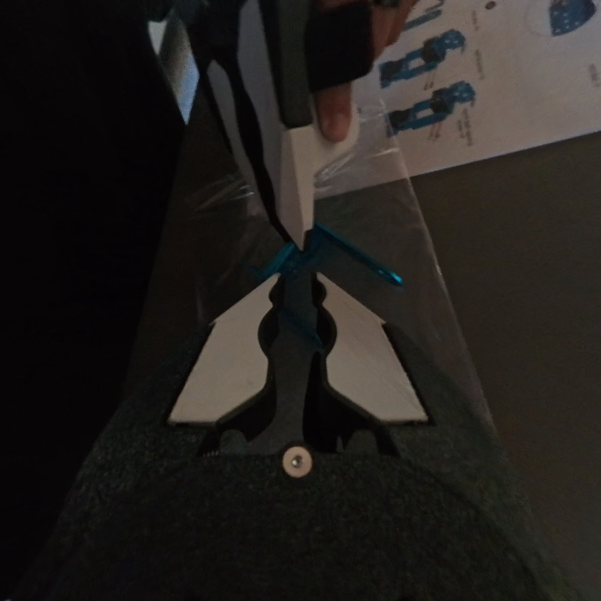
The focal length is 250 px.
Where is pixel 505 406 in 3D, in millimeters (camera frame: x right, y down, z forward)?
(105, 54, 128)

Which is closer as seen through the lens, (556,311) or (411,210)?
(556,311)

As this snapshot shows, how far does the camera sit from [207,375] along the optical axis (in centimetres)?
7.5

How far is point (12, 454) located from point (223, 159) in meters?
0.26

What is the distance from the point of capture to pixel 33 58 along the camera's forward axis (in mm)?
151

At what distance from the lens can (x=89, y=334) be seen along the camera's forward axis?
0.20 metres

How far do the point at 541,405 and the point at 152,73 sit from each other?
376 millimetres

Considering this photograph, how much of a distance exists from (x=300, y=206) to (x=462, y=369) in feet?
0.41

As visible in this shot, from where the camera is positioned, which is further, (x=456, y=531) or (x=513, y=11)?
(x=513, y=11)

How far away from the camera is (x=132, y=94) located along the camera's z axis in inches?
8.29

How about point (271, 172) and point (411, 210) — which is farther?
point (411, 210)

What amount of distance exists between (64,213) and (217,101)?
5.15 inches

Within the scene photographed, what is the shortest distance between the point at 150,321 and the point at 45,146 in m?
0.14

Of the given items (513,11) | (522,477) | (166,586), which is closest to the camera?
(166,586)

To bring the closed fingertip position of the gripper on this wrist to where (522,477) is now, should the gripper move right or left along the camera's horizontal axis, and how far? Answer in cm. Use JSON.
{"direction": "right", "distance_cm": 10.8}

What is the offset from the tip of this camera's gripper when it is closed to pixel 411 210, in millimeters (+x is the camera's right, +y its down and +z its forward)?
(71, -42, 8)

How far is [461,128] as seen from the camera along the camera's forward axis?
15.6 centimetres

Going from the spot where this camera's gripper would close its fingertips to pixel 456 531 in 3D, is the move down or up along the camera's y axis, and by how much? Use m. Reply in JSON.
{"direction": "down", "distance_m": 0.054}

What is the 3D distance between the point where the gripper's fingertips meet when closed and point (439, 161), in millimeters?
113

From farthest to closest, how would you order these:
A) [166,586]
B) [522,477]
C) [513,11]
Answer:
1. [513,11]
2. [522,477]
3. [166,586]

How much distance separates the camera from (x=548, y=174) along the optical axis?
0.14 m

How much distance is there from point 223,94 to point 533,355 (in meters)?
0.21

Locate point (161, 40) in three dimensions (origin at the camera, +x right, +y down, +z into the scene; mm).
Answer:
(-297, -552, 536)

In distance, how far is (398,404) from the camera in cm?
6.7

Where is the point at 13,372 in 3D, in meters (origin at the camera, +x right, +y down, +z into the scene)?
(-0.180, 0.046, 0.159)

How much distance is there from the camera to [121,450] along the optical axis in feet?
0.19

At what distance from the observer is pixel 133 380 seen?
22.2cm
